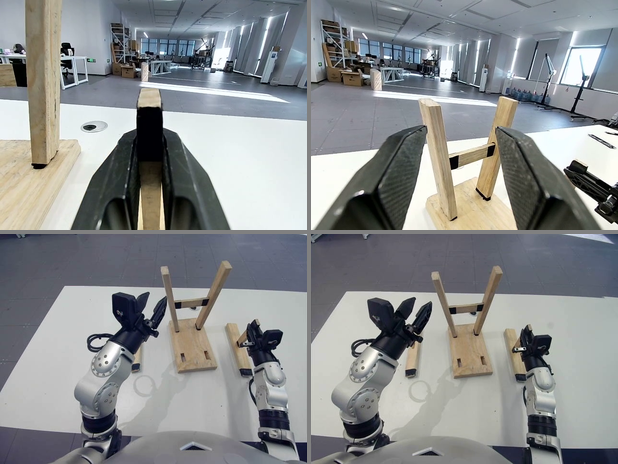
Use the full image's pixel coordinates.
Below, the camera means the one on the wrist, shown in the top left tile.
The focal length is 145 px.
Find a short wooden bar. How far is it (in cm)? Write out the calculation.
Pixel: (149, 103)
Endpoints: (138, 159), (162, 158)
Size in pixels = sqrt((162 - 138)^2 + (159 - 158)^2) = 24 px
Actual size: about 1.2 cm
Depth = focal length * actual size / size in pixels = 145 * 1.2 / 24 = 7.2 cm
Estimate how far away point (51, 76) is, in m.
0.15
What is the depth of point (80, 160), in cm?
21.4
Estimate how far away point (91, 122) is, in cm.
32.9
